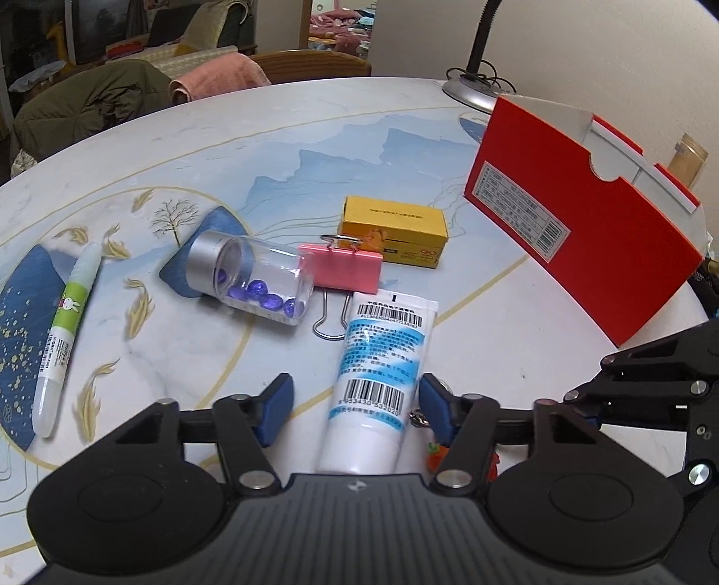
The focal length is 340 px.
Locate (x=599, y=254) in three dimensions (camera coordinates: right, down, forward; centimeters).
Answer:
(18.8, -3.5, 20.9)

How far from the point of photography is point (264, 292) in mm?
188

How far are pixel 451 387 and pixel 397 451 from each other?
0.209ft

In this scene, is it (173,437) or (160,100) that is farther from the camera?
(160,100)

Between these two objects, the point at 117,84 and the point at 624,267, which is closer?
the point at 624,267

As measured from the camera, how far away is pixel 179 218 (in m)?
0.240

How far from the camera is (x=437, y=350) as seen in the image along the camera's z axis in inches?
7.73

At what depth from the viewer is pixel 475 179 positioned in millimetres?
287

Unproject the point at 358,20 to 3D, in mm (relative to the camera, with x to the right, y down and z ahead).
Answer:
(31, -3317, 2985)

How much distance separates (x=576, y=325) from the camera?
8.90 inches

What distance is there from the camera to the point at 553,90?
1.970 feet

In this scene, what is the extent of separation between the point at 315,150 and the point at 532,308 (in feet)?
0.849

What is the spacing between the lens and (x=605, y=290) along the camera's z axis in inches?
8.45

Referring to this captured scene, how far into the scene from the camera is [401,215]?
22.1 centimetres

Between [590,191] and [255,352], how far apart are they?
0.256 meters

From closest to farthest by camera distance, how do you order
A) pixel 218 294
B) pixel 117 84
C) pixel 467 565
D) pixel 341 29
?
1. pixel 467 565
2. pixel 218 294
3. pixel 117 84
4. pixel 341 29

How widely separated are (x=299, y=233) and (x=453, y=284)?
11.8 centimetres

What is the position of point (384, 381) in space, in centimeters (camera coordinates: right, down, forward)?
(1.3, 3.7, 14.9)

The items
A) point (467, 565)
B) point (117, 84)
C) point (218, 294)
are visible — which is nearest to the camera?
point (467, 565)

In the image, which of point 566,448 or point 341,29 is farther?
point 341,29

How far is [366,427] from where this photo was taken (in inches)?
5.11

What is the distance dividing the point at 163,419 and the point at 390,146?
36.1 cm

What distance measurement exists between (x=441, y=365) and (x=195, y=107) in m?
0.469
